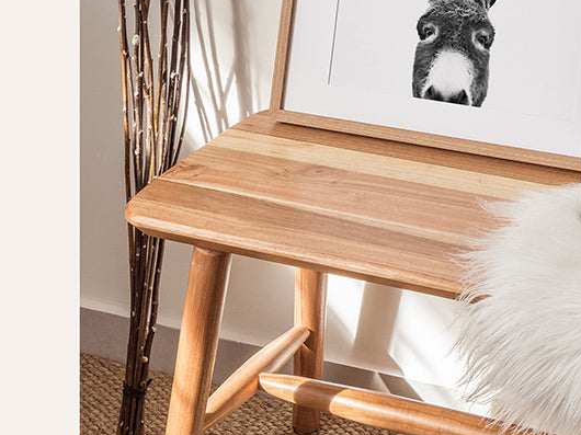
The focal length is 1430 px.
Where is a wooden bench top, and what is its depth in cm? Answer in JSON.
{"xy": [333, 203], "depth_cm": 171.4}
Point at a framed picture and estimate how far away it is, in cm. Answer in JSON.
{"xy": [458, 1], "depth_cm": 191.0}
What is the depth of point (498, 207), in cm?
172.3
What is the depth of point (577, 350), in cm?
150.3
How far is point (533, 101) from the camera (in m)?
1.881
